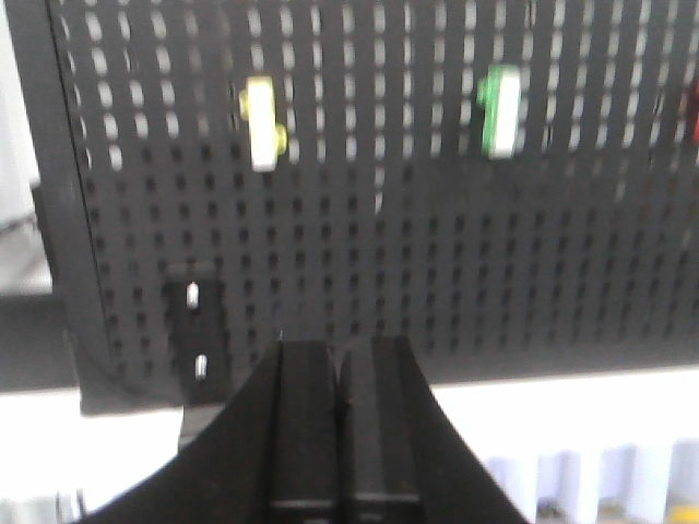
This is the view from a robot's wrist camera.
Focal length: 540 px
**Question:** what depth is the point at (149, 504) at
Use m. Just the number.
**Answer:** 0.062

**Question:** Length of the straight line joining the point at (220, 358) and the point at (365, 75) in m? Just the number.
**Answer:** 0.194

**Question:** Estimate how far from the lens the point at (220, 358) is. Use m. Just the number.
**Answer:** 0.342

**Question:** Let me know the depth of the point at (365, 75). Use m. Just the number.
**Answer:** 0.299

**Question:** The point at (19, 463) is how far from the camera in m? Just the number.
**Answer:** 0.330

